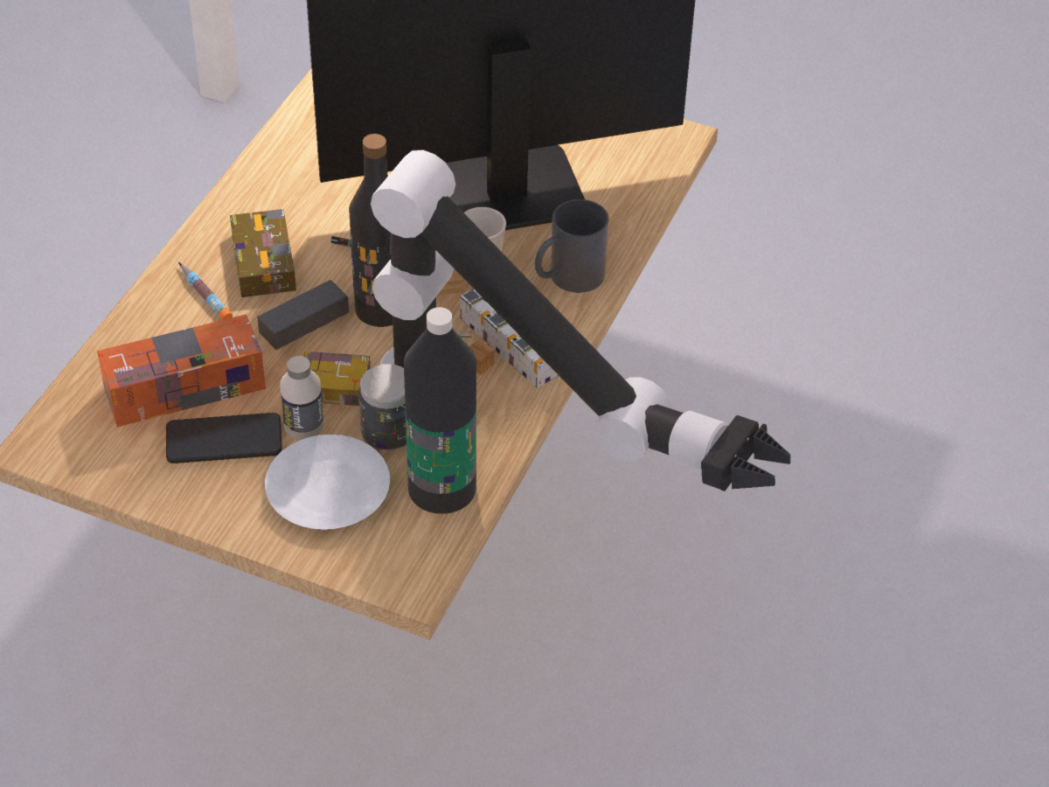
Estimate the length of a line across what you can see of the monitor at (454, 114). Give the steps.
Real size ≈ 55.4 cm
Edge pixels: (315, 114), (684, 114)
Apparent size = 684 - 315 = 369 px
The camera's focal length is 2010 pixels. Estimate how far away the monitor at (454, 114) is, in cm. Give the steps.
Depth = focal length * real size / apparent size = 2010 * 55.4 / 369 = 301.8 cm
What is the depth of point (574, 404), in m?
3.586
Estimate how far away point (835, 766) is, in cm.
308.1
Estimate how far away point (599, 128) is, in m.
2.948
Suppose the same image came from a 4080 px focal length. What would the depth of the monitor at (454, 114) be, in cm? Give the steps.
Depth = focal length * real size / apparent size = 4080 * 55.4 / 369 = 612.6 cm
